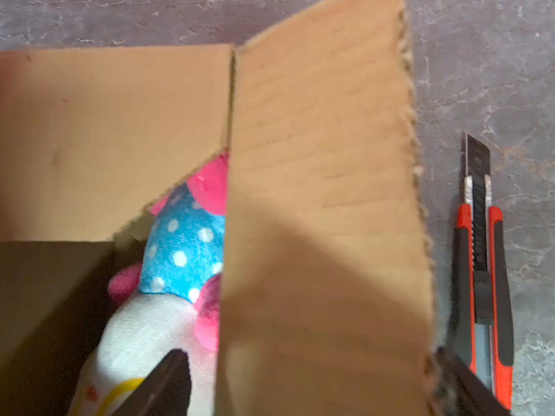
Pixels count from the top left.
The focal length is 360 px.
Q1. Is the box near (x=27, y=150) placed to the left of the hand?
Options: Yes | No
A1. Yes

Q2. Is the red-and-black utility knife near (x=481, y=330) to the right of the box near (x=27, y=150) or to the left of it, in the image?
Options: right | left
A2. right

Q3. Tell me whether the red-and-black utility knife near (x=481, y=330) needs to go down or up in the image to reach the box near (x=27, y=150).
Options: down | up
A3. up

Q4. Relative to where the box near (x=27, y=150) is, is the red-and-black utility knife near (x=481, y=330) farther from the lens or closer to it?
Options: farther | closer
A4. farther

